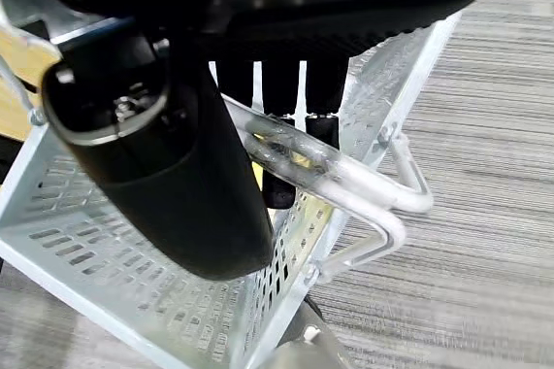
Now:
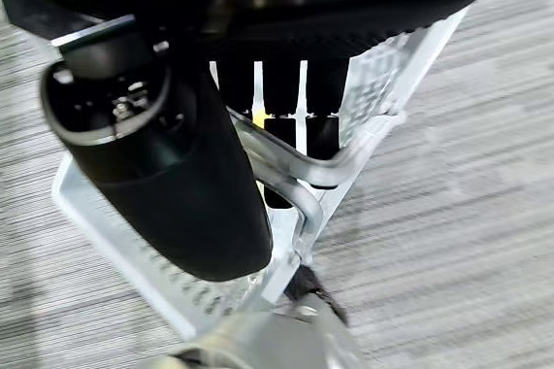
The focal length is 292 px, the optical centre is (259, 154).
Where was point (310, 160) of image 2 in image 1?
moved
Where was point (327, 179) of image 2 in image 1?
moved
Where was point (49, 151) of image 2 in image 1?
hidden
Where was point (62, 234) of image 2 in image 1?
hidden
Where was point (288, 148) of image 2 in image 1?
moved
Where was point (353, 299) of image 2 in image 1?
out of view
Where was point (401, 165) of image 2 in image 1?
[521, 312]
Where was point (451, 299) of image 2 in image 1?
out of view
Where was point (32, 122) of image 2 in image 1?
hidden
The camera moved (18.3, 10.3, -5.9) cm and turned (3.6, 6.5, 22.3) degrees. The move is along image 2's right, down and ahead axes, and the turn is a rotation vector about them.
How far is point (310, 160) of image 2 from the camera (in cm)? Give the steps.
Match in image 1: it moved, so can't triangulate
Estimated depth ≈ 10.8 cm
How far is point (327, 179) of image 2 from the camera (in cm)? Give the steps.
Match in image 1: it moved, so can't triangulate
Estimated depth ≈ 10.8 cm
